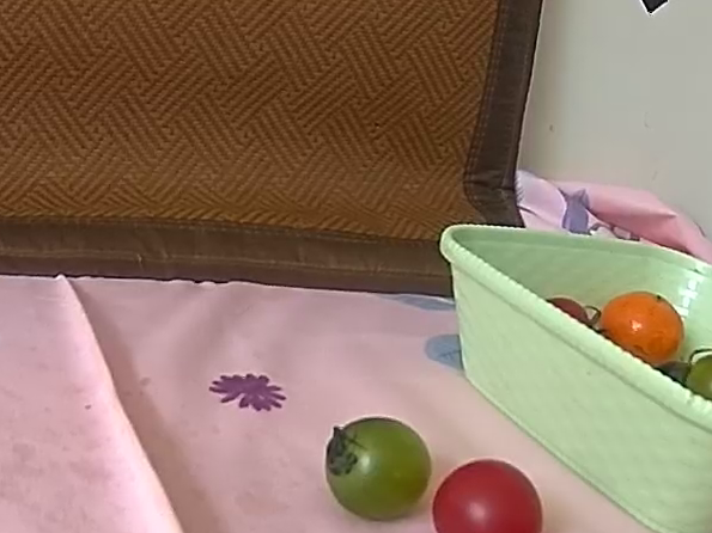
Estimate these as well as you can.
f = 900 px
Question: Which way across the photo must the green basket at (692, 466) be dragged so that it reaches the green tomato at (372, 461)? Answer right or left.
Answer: Left.

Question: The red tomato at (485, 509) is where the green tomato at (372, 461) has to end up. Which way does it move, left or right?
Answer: Right.

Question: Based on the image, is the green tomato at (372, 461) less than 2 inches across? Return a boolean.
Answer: True

